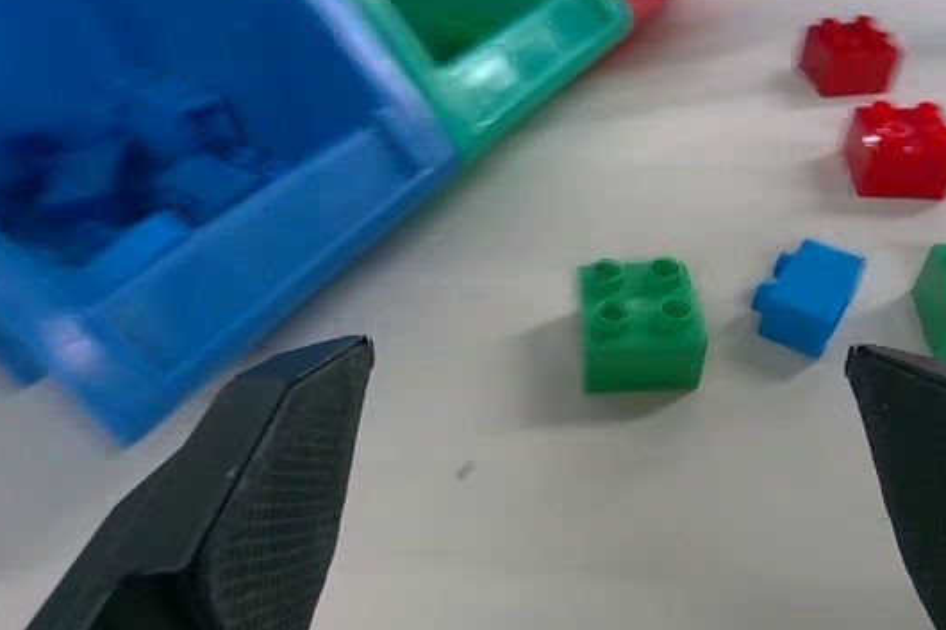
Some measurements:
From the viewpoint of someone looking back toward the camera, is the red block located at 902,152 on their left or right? Left
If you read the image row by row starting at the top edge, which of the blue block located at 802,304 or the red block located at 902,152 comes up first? The red block
